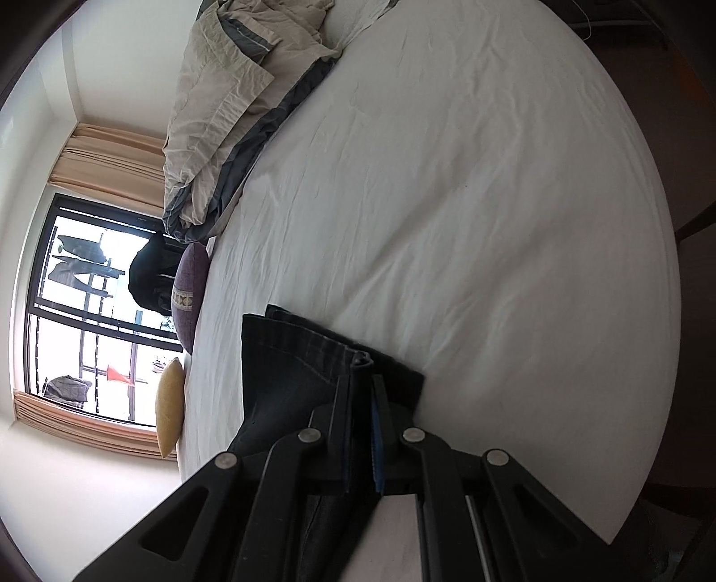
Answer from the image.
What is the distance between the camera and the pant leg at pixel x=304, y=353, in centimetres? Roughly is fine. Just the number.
18

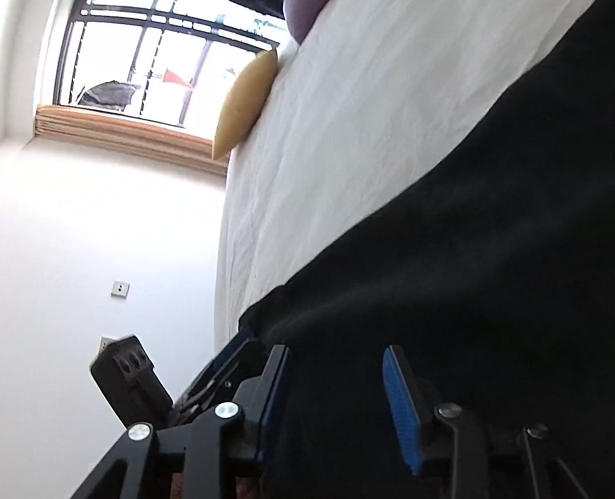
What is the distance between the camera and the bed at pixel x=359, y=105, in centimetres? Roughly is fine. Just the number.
28

